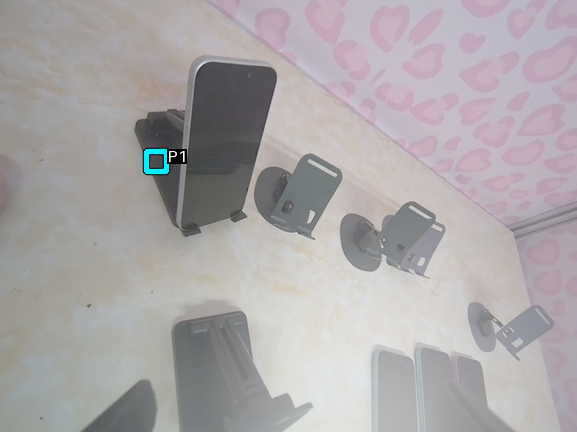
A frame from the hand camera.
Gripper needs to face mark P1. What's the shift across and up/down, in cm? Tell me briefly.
About 13.6 cm to the left and 0.9 cm up.
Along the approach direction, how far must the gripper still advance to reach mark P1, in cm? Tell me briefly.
Around 23.9 cm to go.
